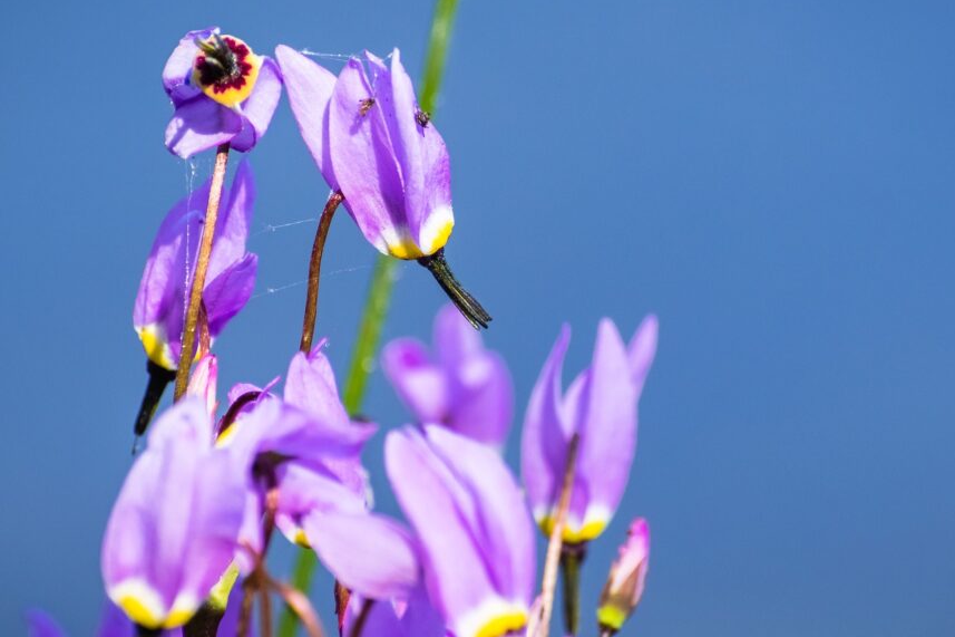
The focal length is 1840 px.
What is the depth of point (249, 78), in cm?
14.6
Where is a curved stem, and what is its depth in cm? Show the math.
Position in the image: (200, 273)
Edges: (177, 398), (225, 143)
Span in the image = sqrt((225 - 177)**2 + (398 - 143)**2) = 259 px
Real span ~ 1.9 cm
Depth = focal length * real span / span in the image = 1840 * 1.9 / 259 = 13.5 cm
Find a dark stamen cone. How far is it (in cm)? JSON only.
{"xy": [150, 396], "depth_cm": 14.5}
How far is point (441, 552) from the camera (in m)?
0.12
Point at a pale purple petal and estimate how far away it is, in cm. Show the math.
Position in the image: (174, 521)
Edges: (146, 624), (201, 399)
Span in the image = sqrt((201 - 146)**2 + (624 - 399)**2) = 232 px
Real span ~ 1.5 cm
Depth = focal length * real span / span in the image = 1840 * 1.5 / 232 = 11.9 cm
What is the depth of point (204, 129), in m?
0.15
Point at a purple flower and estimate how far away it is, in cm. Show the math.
Position in the image: (381, 160)
Edges: (285, 46), (484, 327)
Span in the image = sqrt((484 - 285)**2 + (327 - 46)**2) = 344 px
Real span ~ 2.7 cm
Depth = focal length * real span / span in the image = 1840 * 2.7 / 344 = 14.4 cm
